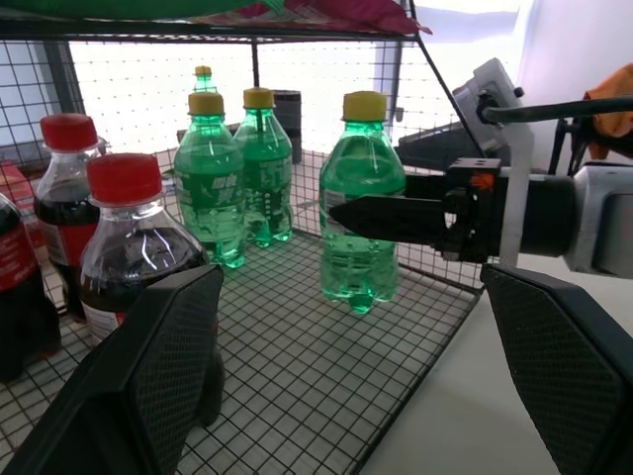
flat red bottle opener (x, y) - can't see any flat red bottle opener
the green bottle @ (364,168) camera range - 255 millimeters
